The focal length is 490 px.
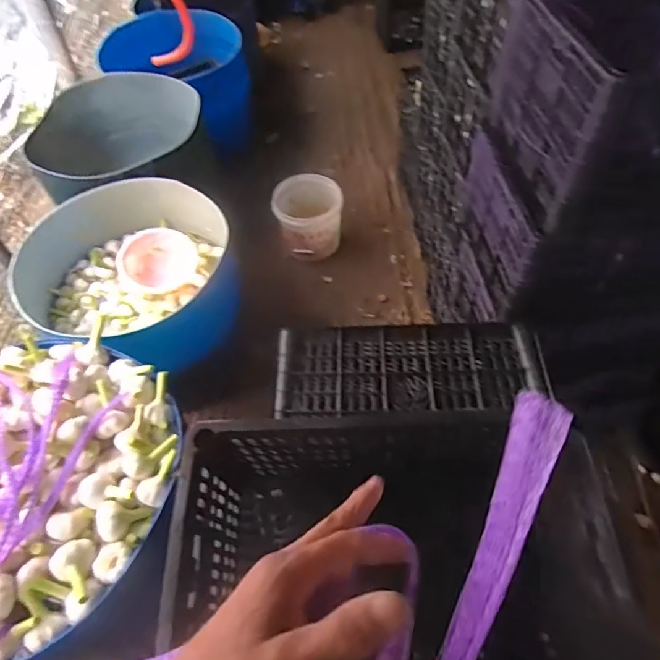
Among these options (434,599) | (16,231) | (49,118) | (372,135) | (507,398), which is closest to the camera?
(434,599)

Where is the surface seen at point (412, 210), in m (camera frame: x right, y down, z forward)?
(0.339, -0.492, 2.025)

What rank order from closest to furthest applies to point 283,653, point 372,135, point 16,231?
point 283,653 → point 16,231 → point 372,135

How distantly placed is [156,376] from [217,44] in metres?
1.734

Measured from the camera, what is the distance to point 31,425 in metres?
0.924

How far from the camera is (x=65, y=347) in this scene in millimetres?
1040

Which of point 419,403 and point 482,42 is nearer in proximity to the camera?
point 419,403

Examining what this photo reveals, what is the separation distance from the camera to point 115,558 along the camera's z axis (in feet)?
2.641

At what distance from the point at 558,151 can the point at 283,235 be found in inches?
50.07

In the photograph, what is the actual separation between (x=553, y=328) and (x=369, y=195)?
1.407 m

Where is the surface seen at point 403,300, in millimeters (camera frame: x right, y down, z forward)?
(269, -107, 1793)

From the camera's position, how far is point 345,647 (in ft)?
0.762

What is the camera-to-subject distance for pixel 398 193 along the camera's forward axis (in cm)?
212.4

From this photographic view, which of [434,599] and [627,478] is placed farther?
[627,478]

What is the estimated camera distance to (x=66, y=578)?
778 mm

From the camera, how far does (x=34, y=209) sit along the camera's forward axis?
1.746 meters

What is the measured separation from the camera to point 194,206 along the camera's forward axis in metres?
1.668

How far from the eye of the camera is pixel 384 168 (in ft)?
7.266

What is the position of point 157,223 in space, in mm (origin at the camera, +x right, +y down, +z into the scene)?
(-579, -359, 1657)

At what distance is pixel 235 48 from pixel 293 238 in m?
0.956

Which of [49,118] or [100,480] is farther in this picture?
[49,118]

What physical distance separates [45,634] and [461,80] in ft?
4.130

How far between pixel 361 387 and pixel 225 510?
28.0 centimetres
